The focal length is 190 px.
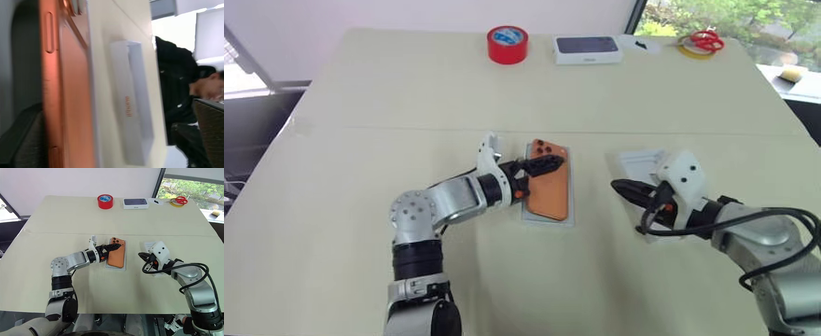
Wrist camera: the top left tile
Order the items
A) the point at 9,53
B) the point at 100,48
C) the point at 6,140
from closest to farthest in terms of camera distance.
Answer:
1. the point at 6,140
2. the point at 9,53
3. the point at 100,48

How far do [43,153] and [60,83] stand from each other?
2.8 cm

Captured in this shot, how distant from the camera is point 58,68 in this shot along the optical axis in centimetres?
7.6

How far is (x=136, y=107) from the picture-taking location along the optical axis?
0.284 metres

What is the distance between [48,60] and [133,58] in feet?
1.001

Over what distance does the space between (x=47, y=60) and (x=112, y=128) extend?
0.648 ft

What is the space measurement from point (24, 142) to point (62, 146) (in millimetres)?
17

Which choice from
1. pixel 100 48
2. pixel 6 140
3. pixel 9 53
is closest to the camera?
pixel 6 140

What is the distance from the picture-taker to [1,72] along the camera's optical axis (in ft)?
0.281

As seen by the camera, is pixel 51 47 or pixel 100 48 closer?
pixel 51 47

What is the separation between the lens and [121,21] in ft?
1.138

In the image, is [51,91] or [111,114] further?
[111,114]

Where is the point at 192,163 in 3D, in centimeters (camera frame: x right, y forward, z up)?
(8.9, 20.8, -8.8)

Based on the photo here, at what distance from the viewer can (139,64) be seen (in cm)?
37.3

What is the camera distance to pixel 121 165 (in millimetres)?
271

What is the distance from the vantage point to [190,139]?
0.191 metres

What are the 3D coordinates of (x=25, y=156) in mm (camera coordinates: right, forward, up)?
(-28, 61, -24)

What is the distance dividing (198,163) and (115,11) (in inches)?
10.19

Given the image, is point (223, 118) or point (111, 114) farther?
point (111, 114)

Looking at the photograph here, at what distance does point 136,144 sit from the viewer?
0.942 ft

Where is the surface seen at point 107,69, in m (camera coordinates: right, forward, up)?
(-0.006, 0.267, 0.021)

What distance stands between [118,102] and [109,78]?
0.043 meters

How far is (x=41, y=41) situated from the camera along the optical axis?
3.00 inches
